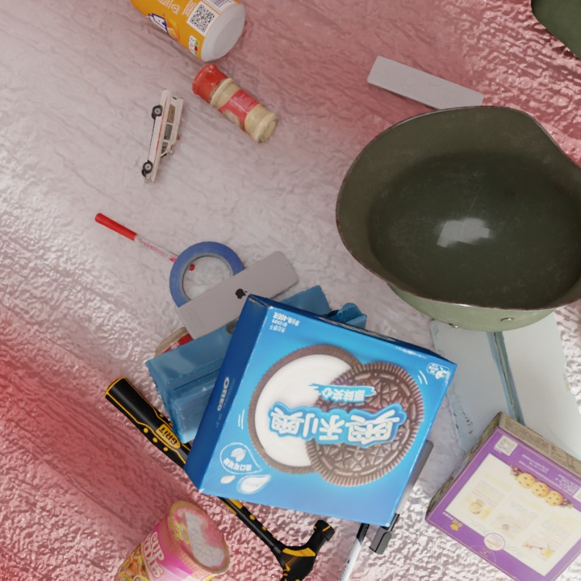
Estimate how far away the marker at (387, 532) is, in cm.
84.2
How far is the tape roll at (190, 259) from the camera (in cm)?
88.5
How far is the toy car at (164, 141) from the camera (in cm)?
90.2
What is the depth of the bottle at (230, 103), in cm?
88.1
